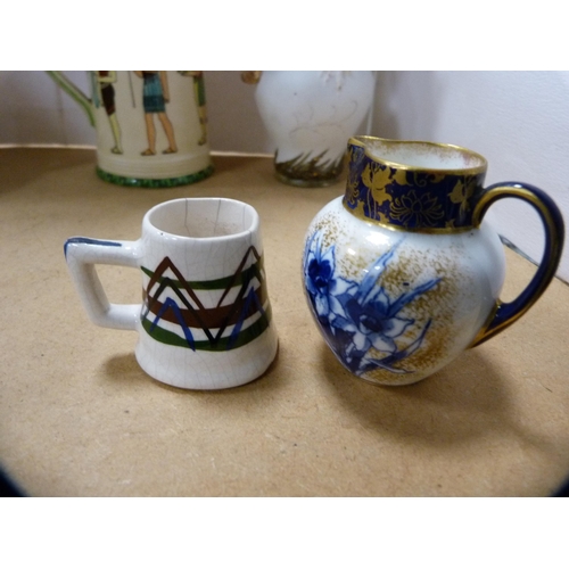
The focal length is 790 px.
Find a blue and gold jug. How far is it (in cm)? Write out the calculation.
Position in the image: (414, 260)
Edge pixels: (344, 364), (485, 159)
Span in pixels = √((485 - 344)² + (364 - 159)²) = 249 px
Actual span ≈ 8.6 cm
Distance from the camera = focal length × actual span / span in pixels = 790 × 8.6 / 249 = 27.3 cm
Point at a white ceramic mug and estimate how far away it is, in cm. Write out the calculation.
Position in the image: (188, 291)
Edge pixels: (74, 237), (267, 367)
Span in pixels = √((267 - 74)² + (367 - 237)²) = 233 px
Actual span ≈ 8.8 cm
Distance from the camera = focal length × actual span / span in pixels = 790 × 8.8 / 233 = 29.8 cm
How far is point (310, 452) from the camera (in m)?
0.282
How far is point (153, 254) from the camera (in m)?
0.289
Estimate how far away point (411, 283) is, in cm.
26.8
